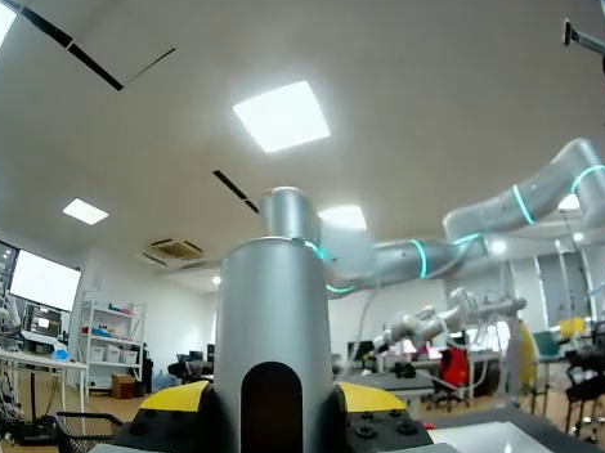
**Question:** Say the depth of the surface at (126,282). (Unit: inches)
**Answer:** 165.8 in

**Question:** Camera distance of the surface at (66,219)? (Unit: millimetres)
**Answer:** 2930 mm

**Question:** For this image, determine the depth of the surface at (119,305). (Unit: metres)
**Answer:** 3.911 m

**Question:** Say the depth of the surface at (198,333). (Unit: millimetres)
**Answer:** 5318 mm

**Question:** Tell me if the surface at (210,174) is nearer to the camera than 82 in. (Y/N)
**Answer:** N

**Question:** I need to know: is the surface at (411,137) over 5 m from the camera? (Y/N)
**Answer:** N

